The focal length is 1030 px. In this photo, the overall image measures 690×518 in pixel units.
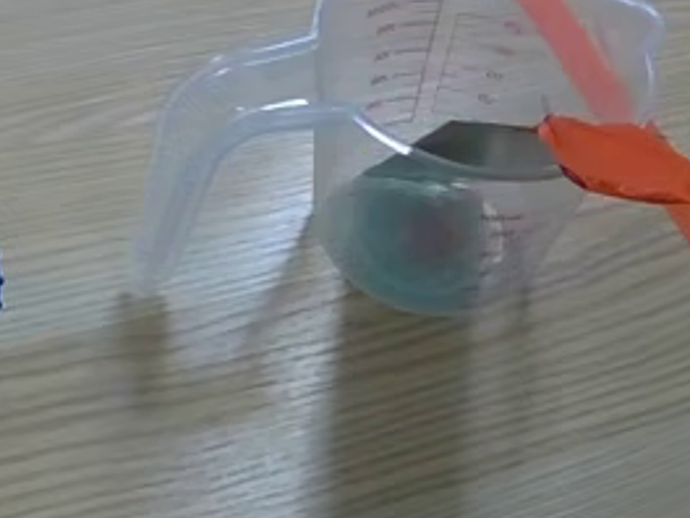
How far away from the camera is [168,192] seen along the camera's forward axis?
0.933 ft

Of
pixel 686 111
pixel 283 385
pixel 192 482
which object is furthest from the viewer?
pixel 686 111

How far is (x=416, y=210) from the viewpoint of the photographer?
0.270 m

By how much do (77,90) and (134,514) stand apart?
0.508ft

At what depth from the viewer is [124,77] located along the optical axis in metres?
0.362

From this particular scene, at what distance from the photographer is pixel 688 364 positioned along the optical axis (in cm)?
32.8

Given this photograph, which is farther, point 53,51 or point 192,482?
point 53,51

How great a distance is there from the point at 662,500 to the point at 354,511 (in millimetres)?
90

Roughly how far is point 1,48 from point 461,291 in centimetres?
18.5

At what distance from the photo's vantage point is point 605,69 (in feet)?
0.968

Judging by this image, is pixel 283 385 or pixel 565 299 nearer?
pixel 283 385

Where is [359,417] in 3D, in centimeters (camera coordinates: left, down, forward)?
(-0.4, 4.5, 29.9)

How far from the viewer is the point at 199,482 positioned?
28.0 centimetres

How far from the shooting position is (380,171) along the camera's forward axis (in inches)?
10.26

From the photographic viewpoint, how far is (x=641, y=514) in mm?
296

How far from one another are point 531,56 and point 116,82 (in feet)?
0.476

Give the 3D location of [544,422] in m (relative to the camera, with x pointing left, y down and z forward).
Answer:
(-0.059, 0.048, 0.308)
